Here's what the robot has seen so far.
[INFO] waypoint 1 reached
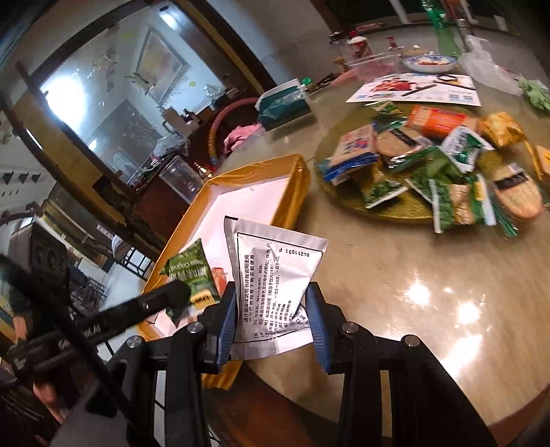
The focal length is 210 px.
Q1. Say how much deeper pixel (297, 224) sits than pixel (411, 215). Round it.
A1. about 0.12m

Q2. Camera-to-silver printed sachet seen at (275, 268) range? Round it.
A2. about 0.12m

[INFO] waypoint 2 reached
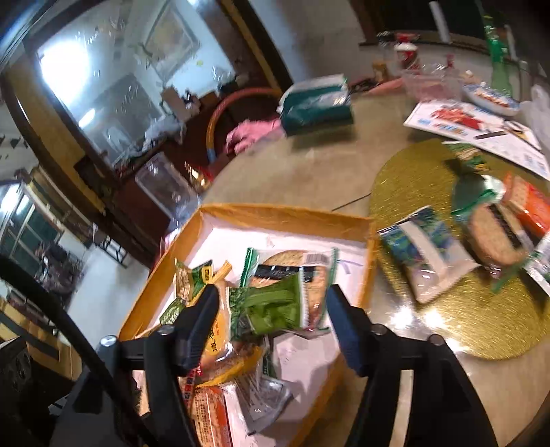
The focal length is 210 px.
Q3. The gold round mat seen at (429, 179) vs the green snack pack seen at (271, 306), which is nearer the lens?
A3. the green snack pack

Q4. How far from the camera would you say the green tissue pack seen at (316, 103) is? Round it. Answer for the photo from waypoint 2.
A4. about 0.33m

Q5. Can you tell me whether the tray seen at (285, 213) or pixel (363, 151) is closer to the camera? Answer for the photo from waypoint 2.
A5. the tray seen at (285, 213)

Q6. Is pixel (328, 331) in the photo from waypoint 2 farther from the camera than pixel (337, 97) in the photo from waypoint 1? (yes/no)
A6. no

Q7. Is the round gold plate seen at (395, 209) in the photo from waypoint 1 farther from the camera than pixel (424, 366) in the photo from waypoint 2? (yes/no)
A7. yes

